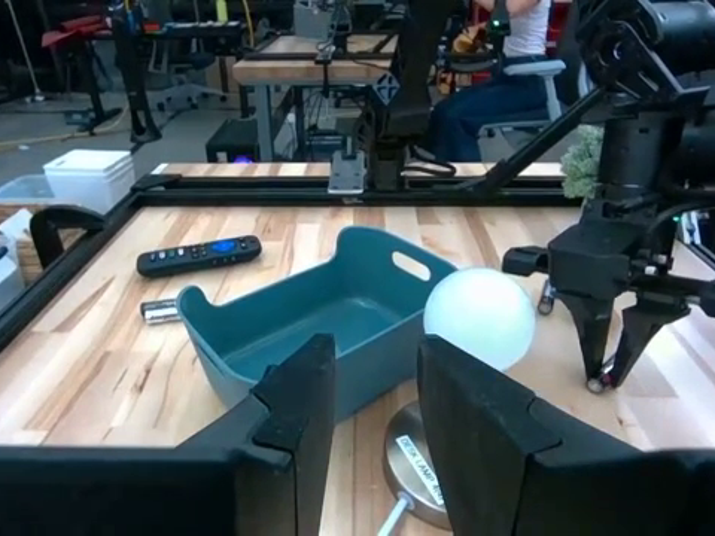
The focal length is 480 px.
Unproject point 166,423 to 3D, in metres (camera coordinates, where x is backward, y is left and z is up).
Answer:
(-0.357, 0.145, -0.118)

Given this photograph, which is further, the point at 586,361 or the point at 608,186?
the point at 586,361

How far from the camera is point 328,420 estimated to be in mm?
87

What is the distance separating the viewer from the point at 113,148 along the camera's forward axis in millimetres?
3303

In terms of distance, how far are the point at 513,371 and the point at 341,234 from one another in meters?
0.195

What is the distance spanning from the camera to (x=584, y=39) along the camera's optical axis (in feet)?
1.139

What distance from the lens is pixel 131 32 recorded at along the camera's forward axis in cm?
322.8

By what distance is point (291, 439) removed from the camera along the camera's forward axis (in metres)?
0.061

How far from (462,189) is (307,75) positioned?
136.9 cm

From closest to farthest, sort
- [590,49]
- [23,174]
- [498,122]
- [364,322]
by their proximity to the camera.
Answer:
[590,49] < [364,322] < [498,122] < [23,174]

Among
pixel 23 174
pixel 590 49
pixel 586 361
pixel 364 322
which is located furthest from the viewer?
pixel 23 174

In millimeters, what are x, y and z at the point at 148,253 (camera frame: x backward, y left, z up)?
(-540, 240, 16)

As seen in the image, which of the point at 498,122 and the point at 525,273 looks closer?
the point at 525,273

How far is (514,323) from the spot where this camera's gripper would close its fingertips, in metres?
0.155

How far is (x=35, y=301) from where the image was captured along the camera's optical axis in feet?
1.562

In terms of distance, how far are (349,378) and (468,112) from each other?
7.455ft

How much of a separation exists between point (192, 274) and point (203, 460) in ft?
1.747

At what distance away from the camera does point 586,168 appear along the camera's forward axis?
1.874 ft

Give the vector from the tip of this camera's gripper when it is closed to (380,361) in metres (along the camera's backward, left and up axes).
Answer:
(-0.234, -0.011, -0.046)

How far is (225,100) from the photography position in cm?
428.5

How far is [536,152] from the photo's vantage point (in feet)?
2.180

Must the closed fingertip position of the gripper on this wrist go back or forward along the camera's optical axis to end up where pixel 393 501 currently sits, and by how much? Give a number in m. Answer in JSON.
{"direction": "forward", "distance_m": 0.197}

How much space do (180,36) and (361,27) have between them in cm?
174.3

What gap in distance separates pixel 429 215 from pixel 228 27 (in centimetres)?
311.7

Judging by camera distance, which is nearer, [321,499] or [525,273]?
[321,499]

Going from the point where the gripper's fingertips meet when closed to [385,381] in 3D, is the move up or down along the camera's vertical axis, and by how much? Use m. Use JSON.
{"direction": "down", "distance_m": 0.067}

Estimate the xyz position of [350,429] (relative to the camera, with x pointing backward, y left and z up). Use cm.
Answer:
(-35.6, 0.5, -12.0)
